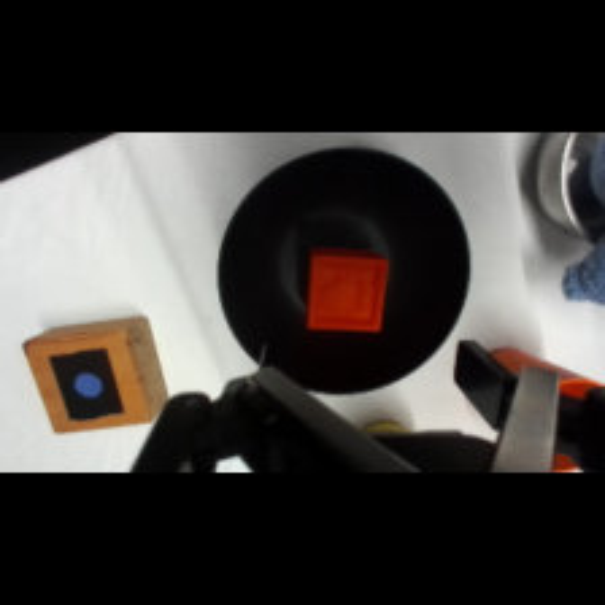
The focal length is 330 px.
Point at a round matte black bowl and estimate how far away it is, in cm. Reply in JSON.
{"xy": [384, 203], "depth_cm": 25.6}
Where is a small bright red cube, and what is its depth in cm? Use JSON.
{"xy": [347, 287], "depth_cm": 21.8}
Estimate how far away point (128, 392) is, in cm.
27.7
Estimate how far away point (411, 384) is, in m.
0.318
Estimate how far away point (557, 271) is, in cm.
29.0
